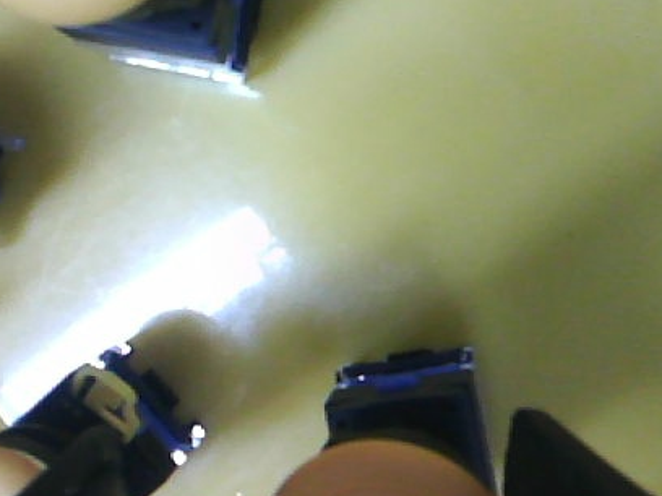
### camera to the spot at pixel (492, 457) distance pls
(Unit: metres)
0.186

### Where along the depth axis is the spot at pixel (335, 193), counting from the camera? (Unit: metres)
0.186

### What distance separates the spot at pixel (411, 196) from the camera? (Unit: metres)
0.185

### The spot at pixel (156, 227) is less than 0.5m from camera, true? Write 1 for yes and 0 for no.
1

